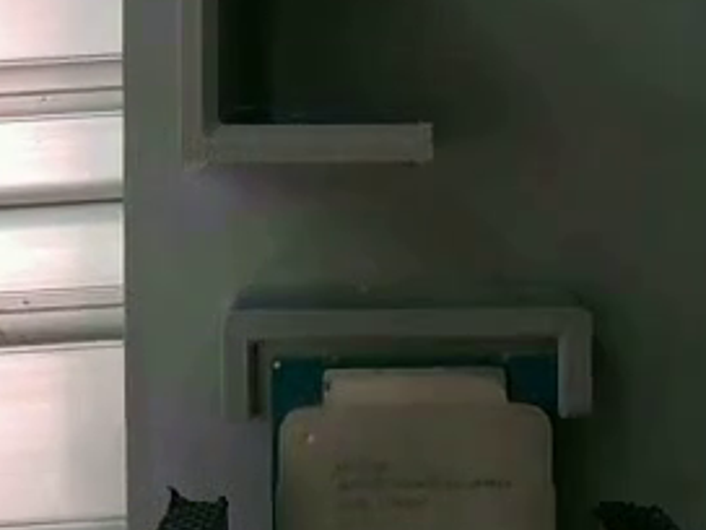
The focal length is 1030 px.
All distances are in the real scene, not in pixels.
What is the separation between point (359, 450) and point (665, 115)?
0.246 feet

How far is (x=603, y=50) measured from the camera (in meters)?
0.17

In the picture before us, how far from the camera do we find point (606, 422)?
7.08 inches

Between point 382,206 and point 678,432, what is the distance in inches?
2.52

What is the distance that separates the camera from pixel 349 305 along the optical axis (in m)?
0.17

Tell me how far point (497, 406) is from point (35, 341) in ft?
0.27

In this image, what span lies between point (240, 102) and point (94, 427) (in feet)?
0.22

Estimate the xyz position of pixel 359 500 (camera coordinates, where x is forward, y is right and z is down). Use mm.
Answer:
(164, 1, 36)

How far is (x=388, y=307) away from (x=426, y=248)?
0.039ft

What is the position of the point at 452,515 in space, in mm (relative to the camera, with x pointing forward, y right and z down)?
(165, 15, 38)

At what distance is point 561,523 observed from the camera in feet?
0.56

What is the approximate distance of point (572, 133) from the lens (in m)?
0.17

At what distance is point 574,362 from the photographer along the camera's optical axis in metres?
0.17

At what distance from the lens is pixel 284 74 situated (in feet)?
0.56

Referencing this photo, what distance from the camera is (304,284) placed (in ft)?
0.57

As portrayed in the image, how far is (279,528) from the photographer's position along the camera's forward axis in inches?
6.47

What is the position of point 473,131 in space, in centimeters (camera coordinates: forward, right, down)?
(17.2, 2.0, -2.3)
